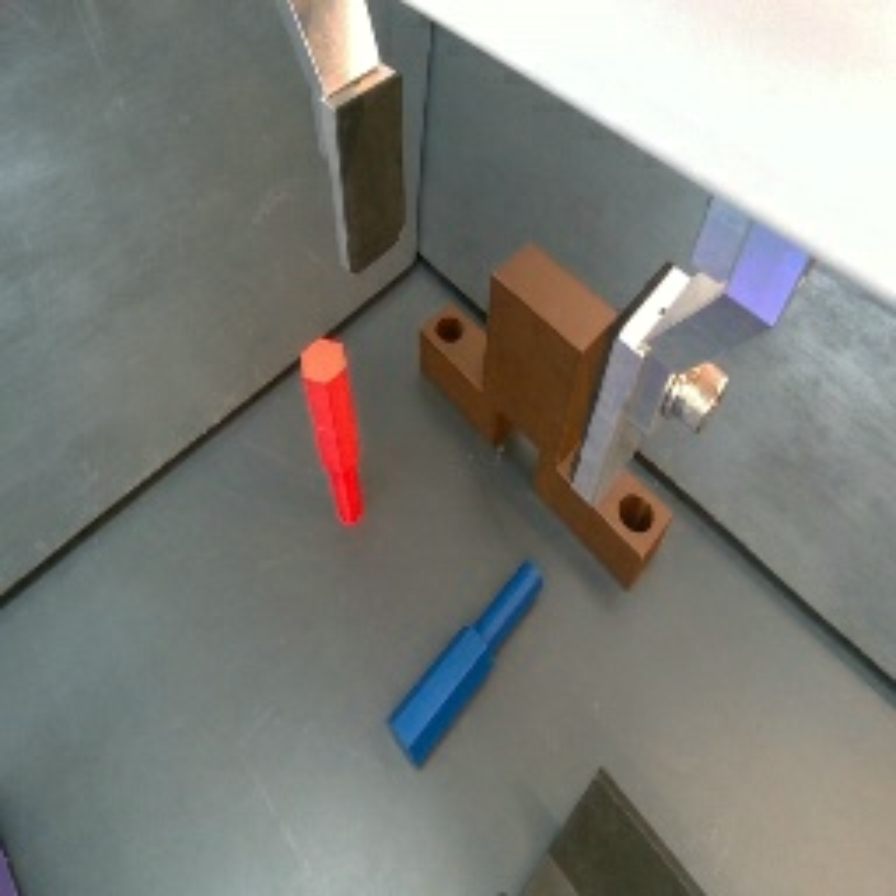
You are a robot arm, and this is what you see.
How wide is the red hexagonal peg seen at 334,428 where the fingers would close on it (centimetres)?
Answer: 1.9 centimetres
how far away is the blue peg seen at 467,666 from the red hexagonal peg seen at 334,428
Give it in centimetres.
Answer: 11.1 centimetres
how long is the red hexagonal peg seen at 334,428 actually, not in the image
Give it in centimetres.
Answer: 9.6 centimetres
